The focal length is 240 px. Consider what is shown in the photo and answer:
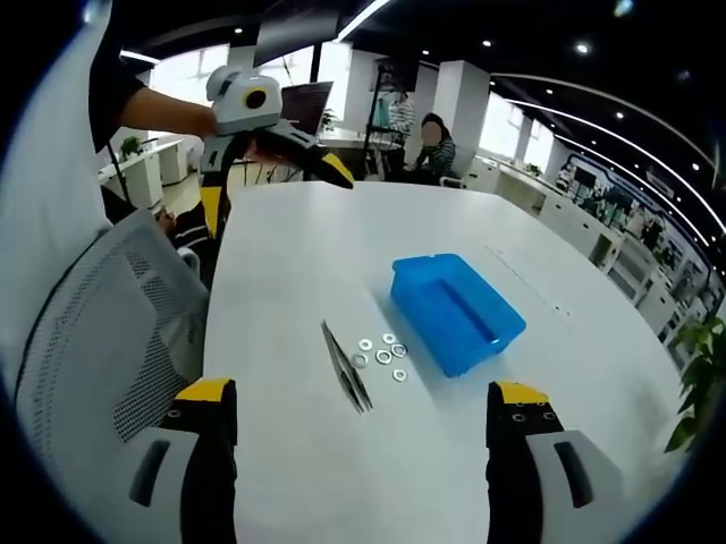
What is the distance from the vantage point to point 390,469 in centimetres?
15.8

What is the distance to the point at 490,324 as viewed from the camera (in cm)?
30.2

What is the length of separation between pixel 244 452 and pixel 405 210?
2.042ft

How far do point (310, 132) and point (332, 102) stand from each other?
12.258 feet

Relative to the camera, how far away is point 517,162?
4.136 m

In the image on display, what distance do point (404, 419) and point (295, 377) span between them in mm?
116

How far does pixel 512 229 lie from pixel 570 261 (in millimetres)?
245

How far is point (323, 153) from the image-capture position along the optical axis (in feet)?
0.800

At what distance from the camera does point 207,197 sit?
0.559 ft

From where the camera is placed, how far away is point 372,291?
34.5 centimetres

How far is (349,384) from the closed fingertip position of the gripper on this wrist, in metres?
0.112

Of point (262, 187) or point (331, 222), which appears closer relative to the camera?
point (331, 222)

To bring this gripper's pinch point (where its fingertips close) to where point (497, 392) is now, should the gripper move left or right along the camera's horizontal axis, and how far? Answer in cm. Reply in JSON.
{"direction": "right", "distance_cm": 6.0}

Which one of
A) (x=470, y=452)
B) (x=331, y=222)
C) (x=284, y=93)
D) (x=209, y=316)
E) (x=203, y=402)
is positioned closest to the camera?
(x=203, y=402)

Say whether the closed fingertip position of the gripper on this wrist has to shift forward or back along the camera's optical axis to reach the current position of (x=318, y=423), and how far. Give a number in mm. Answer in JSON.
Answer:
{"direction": "forward", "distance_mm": 61}

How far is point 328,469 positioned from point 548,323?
1.353ft

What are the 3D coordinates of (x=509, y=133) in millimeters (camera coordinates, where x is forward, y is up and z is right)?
(4022, 3313, 3329)

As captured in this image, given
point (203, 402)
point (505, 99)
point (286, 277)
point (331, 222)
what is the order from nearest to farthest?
point (203, 402)
point (286, 277)
point (331, 222)
point (505, 99)

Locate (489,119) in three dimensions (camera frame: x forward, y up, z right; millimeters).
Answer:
(3743, 3330, 2626)

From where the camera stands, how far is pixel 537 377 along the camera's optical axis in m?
0.244

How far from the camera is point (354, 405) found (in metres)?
0.208

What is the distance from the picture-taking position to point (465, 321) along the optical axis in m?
0.317

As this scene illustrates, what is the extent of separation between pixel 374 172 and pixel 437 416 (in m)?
2.472

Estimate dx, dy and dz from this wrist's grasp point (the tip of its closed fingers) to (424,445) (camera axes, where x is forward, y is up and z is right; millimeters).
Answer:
(53, -96, 52)

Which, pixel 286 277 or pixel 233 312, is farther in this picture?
pixel 286 277

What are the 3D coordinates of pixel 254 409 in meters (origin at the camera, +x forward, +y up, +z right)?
(0.184, -0.125, -0.104)
